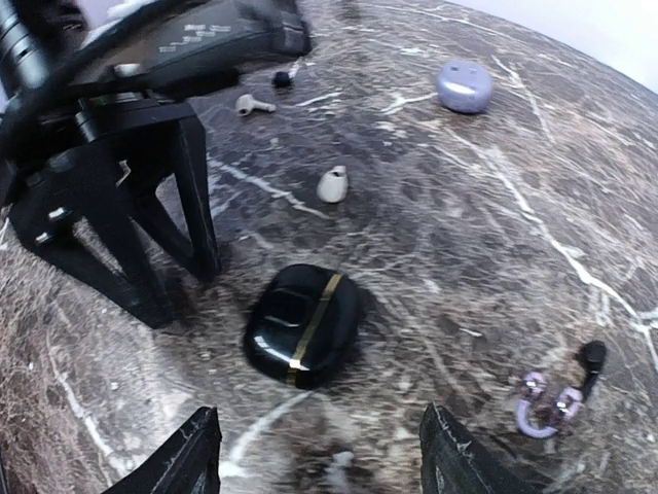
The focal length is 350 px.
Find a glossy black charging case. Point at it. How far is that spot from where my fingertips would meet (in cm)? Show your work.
Where the fingertips would meet: at (320, 427), depth: about 9.4 cm
Glossy black charging case: at (300, 334), depth: about 13.1 cm
Forward = object depth - fingertip depth = 13.1 - 9.4 = 3.7 cm
Right of the fingertips: about -0.7 cm
Down from the fingertips: about -1.9 cm
Total distance = sqrt(forward^2 + right^2 + down^2) = sqrt(3.7^2 + (-0.7)^2 + (-1.9)^2) = 4.2 cm
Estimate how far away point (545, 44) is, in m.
0.348
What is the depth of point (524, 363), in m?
0.132
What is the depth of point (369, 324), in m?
0.155
